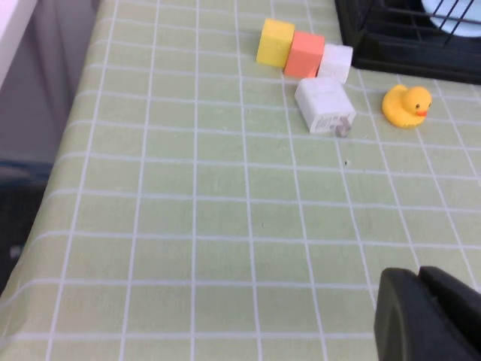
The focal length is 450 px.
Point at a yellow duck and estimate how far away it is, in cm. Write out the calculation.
Pixel: (406, 105)
Opposite edges: (384, 98), (427, 112)
Span in the image = √((427 - 384)² + (112 - 98)²) = 45 px
True span ≈ 4.8 cm
Distance from the camera = focal length × true span / span in the image = 450 × 4.8 / 45 = 48.0 cm
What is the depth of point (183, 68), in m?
0.513
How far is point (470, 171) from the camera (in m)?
0.480
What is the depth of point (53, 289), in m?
0.341
